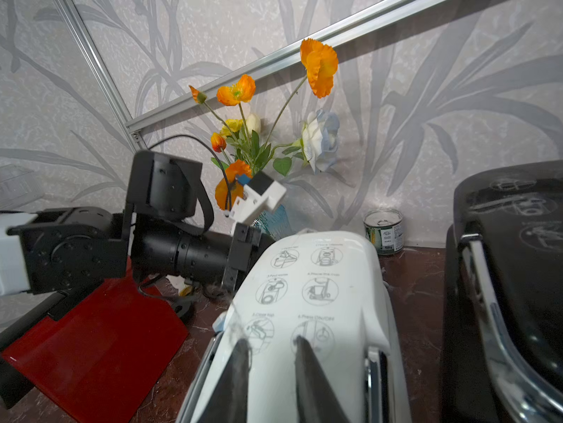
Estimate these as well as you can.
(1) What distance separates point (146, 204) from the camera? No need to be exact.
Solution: Around 24 centimetres
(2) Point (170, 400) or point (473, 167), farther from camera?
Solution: Point (473, 167)
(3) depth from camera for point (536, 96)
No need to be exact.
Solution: Around 36 centimetres
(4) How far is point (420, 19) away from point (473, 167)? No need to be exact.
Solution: Around 24 centimetres
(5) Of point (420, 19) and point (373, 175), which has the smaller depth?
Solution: Point (420, 19)
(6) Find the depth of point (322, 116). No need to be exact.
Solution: Around 37 centimetres
